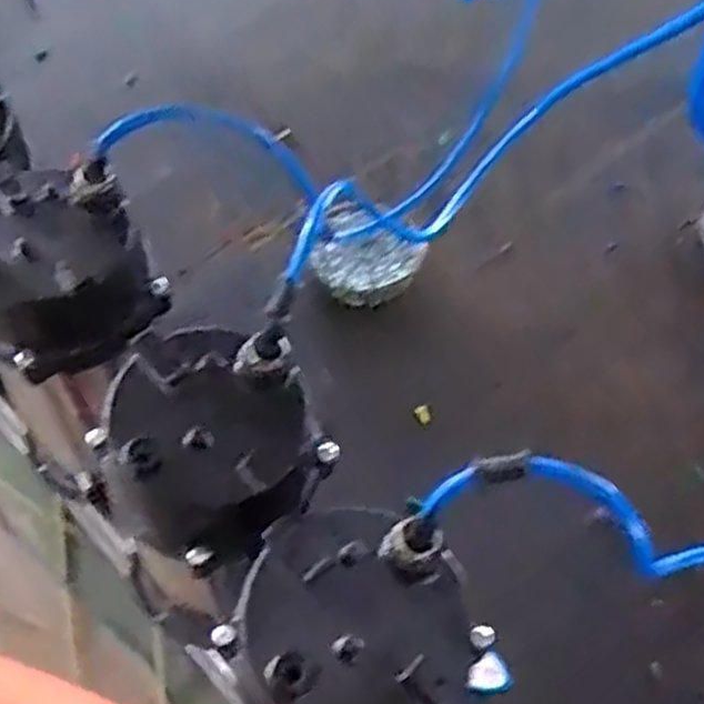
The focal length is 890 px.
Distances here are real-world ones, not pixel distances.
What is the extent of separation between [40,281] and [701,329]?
597mm

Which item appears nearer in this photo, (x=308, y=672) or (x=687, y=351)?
(x=308, y=672)

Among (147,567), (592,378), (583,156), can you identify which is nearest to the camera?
(147,567)

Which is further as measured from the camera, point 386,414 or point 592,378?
point 386,414

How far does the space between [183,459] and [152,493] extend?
2.4 cm

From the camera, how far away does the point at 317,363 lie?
0.957 meters

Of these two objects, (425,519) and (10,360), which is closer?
(425,519)

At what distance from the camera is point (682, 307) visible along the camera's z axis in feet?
2.748

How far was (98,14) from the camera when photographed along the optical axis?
1.022 meters

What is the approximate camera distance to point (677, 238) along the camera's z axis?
0.861 metres

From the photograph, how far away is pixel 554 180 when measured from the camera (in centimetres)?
94.2

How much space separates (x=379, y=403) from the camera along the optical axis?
0.971 metres

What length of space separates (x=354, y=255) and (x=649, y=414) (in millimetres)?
293

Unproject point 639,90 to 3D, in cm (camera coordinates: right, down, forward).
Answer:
(29.0, -26.4, 91.2)

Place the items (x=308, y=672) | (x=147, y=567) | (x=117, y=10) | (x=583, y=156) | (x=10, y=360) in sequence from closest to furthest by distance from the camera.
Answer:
(x=308, y=672), (x=10, y=360), (x=147, y=567), (x=583, y=156), (x=117, y=10)

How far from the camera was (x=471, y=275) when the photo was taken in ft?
3.093

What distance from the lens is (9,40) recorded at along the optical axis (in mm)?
940

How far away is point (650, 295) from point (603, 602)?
31.2cm

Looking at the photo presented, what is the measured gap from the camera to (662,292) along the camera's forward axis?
84.1 centimetres

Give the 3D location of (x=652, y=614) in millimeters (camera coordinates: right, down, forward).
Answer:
(220, 192, 653)

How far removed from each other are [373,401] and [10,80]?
52.8 cm

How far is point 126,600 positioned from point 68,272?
1.111m

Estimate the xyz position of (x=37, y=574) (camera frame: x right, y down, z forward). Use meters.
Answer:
(-0.546, 0.386, 1.521)
